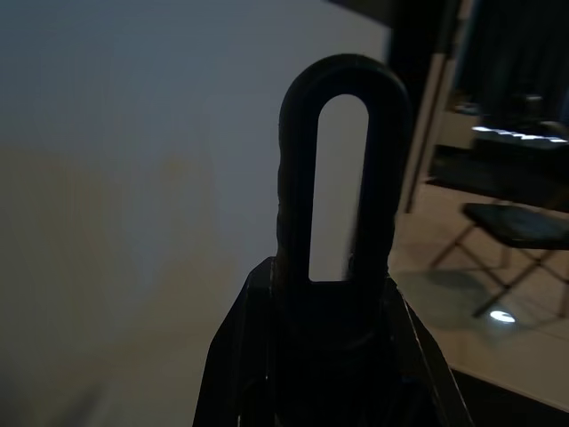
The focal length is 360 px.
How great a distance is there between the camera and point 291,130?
2.68 inches

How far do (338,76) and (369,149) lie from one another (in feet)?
0.05

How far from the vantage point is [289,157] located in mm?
69

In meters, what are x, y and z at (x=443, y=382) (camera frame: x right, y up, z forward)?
(0.028, -0.030, 0.064)

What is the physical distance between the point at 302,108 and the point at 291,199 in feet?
0.06

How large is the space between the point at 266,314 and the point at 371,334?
0.069ft

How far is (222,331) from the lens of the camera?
0.226 feet

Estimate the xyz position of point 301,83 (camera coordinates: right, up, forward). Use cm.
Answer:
(0.3, 2.4, 6.6)

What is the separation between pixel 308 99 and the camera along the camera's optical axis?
66 mm

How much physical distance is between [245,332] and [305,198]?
0.03 metres

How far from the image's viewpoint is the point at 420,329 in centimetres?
7.2

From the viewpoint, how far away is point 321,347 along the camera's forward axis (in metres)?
0.07

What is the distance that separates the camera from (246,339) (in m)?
0.07

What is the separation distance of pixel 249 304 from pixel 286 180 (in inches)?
1.01

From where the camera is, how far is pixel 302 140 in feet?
0.22

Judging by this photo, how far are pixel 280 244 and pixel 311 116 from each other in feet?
0.08

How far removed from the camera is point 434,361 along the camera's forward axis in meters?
0.07

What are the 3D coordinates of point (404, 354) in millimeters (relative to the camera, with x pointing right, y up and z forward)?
(21, -26, 65)
